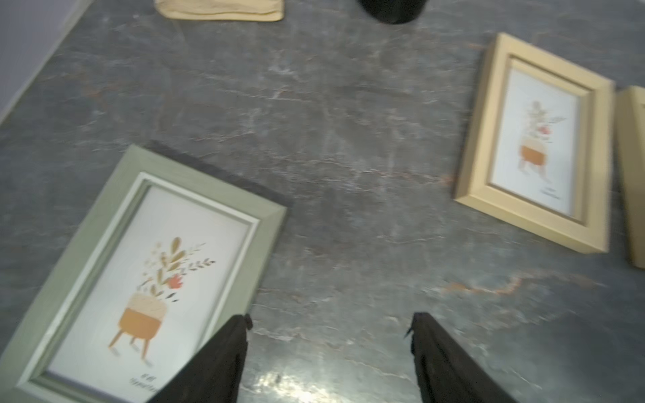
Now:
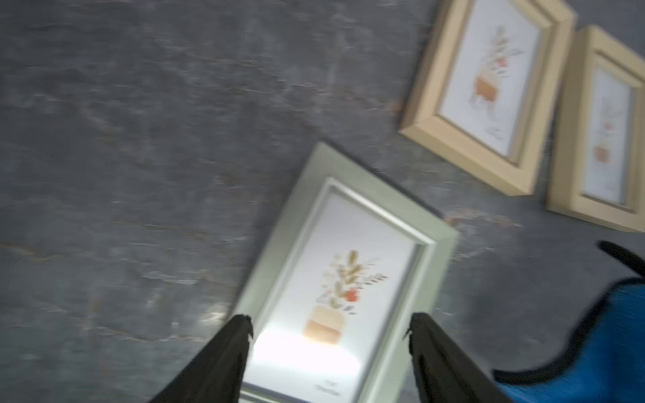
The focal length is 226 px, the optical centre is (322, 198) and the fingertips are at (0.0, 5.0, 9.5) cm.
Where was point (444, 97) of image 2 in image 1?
[493, 167]
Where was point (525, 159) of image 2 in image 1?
[591, 216]
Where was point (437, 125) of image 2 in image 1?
[489, 192]
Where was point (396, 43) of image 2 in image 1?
[441, 129]
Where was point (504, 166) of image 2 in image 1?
[567, 223]
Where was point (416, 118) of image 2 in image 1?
[469, 188]
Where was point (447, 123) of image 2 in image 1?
[499, 189]
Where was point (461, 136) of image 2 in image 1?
[515, 199]
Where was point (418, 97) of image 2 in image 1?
[468, 169]
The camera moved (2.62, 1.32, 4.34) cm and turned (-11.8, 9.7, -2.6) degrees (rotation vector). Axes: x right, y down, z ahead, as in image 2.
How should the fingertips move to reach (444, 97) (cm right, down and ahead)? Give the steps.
Same point in image 1: (493, 167)
Lens distortion: small, but non-square pixels can throw off triangulation
Depth by eye ≈ 19.7 cm
Right of the camera ≈ 10.7 cm
Down from the camera ≈ -8.3 cm
From the fingertips = (right, down, depth) - fingertips = (10.7, -8.3, 19.7) - (0.0, 5.0, 9.5) = (10.7, -13.3, 10.2) cm
Is that point where the fingertips would close? no
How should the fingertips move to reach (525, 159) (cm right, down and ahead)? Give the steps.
Same point in image 1: (591, 216)
Lens distortion: small, but non-square pixels can throw off triangulation
Depth by eye ≈ 22.3 cm
Right of the camera ≈ 20.1 cm
Down from the camera ≈ -3.6 cm
From the fingertips = (right, down, depth) - fingertips = (20.1, -3.6, 22.3) - (0.0, 5.0, 9.5) = (20.1, -8.6, 12.8) cm
Is that point where the fingertips would close? no
